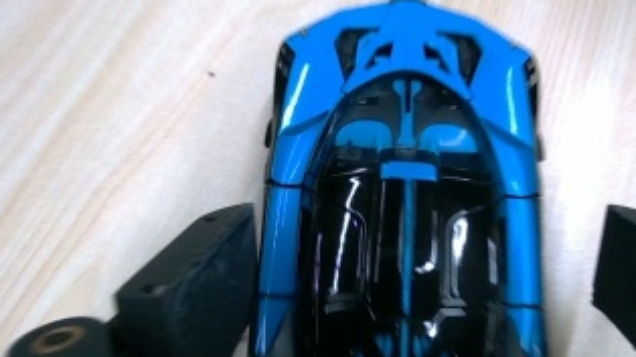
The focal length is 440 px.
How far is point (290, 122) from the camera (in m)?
0.091
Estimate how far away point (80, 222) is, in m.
0.120
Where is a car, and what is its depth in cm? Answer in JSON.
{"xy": [400, 339], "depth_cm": 7.2}
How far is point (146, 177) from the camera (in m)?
0.125
